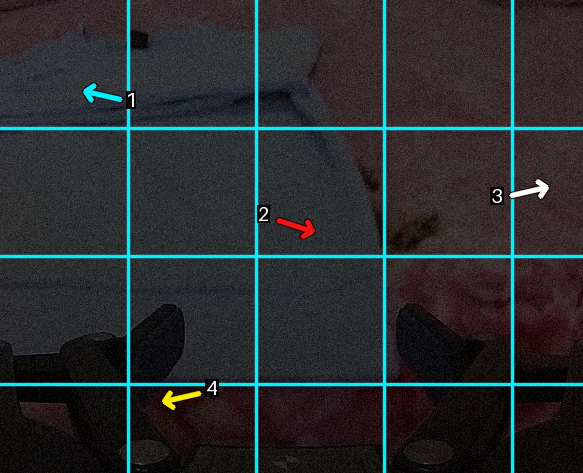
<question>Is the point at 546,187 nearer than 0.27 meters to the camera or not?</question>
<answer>No.</answer>
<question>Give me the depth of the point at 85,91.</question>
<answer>0.421 meters.</answer>
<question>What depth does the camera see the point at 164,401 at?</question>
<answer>0.233 meters.</answer>
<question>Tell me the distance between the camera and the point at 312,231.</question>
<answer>0.292 meters.</answer>
